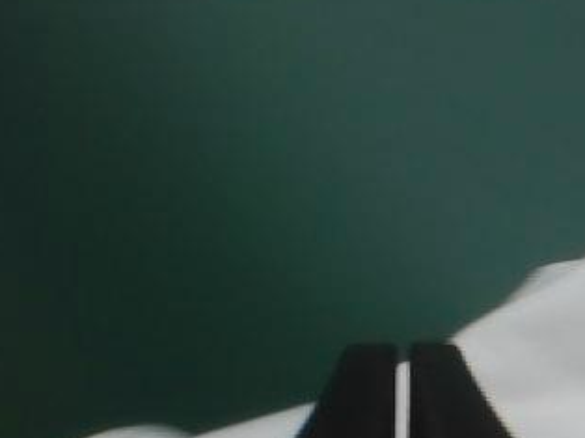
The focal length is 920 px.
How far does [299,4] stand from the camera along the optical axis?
0.290 meters

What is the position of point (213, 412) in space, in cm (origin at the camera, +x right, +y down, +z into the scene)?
(-2.2, 5.6, 27.5)

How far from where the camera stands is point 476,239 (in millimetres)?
269

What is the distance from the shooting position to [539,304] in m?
0.255

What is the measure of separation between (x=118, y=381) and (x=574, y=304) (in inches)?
5.31

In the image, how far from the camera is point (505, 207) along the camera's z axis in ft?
0.880

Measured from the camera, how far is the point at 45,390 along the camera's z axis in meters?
0.287

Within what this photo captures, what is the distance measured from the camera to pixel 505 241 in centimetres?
26.7

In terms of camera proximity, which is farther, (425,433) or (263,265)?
(263,265)

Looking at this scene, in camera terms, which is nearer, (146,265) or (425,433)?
(425,433)

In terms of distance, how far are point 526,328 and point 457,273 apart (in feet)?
0.086

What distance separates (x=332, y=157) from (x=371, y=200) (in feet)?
0.060

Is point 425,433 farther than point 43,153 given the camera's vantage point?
No

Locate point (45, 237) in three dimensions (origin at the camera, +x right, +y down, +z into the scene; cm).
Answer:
(-7.5, 0.5, 29.7)

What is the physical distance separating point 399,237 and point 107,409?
99mm

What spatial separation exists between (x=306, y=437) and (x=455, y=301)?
0.179 meters

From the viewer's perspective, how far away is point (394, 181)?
10.88 inches

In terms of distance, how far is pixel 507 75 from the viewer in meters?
0.273

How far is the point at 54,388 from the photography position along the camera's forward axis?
28.7 centimetres

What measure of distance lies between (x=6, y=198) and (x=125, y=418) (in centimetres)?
7.9

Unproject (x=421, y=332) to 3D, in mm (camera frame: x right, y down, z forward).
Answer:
(38, 33, 267)
